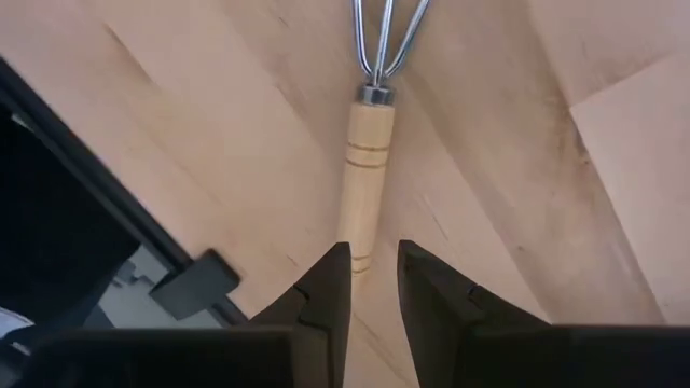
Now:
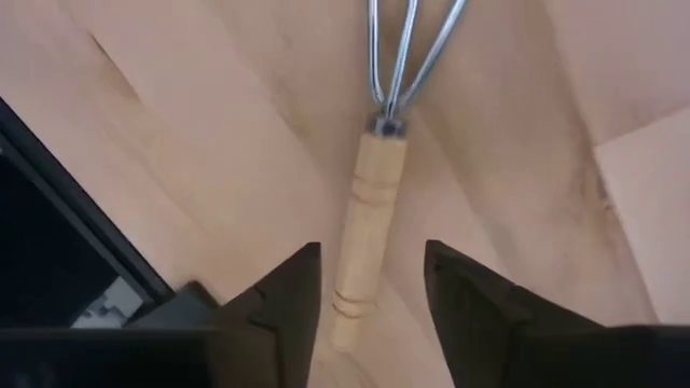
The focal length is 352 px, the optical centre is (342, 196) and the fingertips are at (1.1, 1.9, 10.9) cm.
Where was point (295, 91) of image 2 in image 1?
[291, 69]
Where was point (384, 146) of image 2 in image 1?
[373, 112]
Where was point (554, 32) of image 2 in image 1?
out of view
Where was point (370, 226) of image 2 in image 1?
[365, 188]
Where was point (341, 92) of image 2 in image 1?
[332, 67]
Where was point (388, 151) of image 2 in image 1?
[377, 117]
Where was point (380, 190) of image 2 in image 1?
[372, 154]
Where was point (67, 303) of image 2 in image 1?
[94, 270]
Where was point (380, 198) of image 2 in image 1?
[373, 161]
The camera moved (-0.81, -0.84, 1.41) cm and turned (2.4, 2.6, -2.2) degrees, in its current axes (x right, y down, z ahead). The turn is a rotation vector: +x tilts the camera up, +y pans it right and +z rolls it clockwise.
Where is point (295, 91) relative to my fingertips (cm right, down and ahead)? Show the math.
Same point in image 1: (291, 69)
Lens distortion: small
With the camera's turn undone = (291, 69) rotated by (-2.4, -2.6, 2.2) degrees = (280, 82)
Parallax in x = 280 - 295 = -15 px
Pixels from centre = 280 - 342 = -62 px
Depth = (focal length · move right - pixels from centre · move ahead) / parallax = (352 · (-0.81) - (-62) · 1.41) / (-15) = (-285.12 - (-87.42)) / (-15) = -197.7 / (-15) = 13.2 cm
Right of the camera = (x - centre x) · depth / focal length = (295 - 342) · 13.2 / 352 = -1.8 cm
Down from the camera = (y - centre y) · depth / focal length = (91 - 196) · 13.2 / 352 = -3.9 cm
Offset = (right, down, depth) - fingertips = (-1.8, -3.9, 13.2) - (1.1, 1.9, 10.9) = (-2.9, -5.8, 2.3) cm
Would the fingertips close on that exact spot? no
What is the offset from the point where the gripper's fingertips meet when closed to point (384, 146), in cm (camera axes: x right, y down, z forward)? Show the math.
Same point in image 1: (373, 112)
Lens distortion: small
With the camera's turn undone = (373, 112) rotated by (-2.4, -2.6, 2.2) degrees = (360, 129)
Parallax in x = 360 - 384 = -24 px
Pixels from centre = 360 - 342 = 18 px
Depth = (focal length · move right - pixels from centre · move ahead) / parallax = (352 · (-0.81) - 18 · 1.41) / (-24) = (-285.12 - 25.38) / (-24) = -310.5 / (-24) = 12.9 cm
Right of the camera = (x - centre x) · depth / focal length = (384 - 342) · 12.9 / 352 = 1.5 cm
Down from the camera = (y - centre y) · depth / focal length = (146 - 196) · 12.9 / 352 = -1.8 cm
Offset = (right, down, depth) - fingertips = (1.5, -1.8, 12.9) - (1.1, 1.9, 10.9) = (0.4, -3.7, 2.0) cm
Would the fingertips close on that exact spot? no
